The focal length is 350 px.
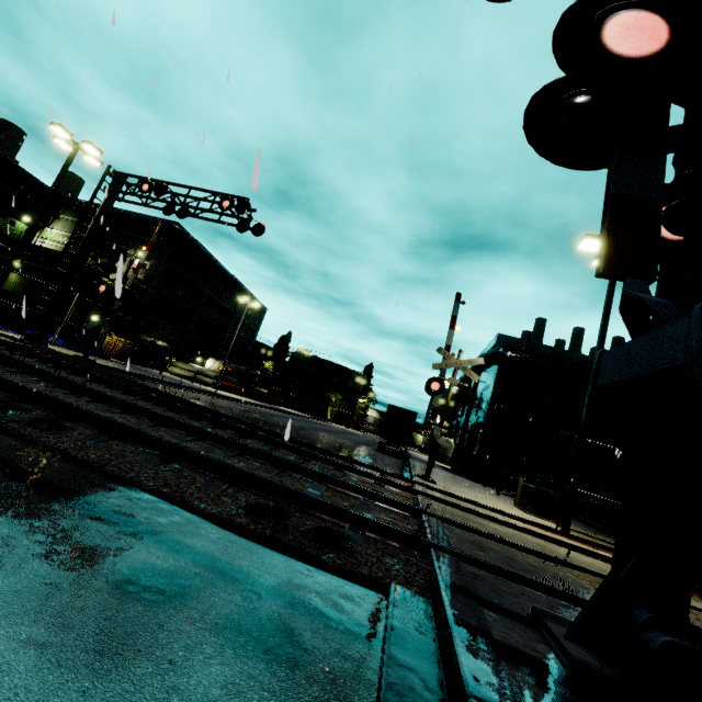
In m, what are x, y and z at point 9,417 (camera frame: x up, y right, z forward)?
(-0.88, -4.55, 4.68)

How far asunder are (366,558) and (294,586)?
1.09 metres

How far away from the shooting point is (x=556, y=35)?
1.88m

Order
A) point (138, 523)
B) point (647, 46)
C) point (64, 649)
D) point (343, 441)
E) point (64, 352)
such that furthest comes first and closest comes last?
point (343, 441) > point (64, 352) > point (138, 523) > point (647, 46) > point (64, 649)

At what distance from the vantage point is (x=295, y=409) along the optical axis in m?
73.5

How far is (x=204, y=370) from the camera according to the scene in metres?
40.8

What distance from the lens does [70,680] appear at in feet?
4.90

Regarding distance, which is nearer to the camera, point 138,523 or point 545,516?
point 138,523

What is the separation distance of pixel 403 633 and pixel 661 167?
3.36 metres

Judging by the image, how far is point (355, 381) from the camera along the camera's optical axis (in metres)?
78.1

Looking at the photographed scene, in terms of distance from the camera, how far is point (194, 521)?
348 cm

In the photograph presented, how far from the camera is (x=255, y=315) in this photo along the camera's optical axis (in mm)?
57219

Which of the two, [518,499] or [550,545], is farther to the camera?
[518,499]

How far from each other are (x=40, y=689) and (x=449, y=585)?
114 inches

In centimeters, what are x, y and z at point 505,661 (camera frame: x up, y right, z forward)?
(-200, 99, 226)

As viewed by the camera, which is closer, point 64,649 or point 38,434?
point 64,649

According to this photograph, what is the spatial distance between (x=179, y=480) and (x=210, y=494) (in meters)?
0.45

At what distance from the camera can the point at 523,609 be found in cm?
329

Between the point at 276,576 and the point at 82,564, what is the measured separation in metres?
1.40

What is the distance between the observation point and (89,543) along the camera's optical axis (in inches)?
99.3

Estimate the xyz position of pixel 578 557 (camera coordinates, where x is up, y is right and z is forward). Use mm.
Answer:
(-4241, 4668, 7199)

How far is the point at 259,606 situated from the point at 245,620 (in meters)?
0.21

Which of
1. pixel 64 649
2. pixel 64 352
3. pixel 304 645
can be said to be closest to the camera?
pixel 64 649
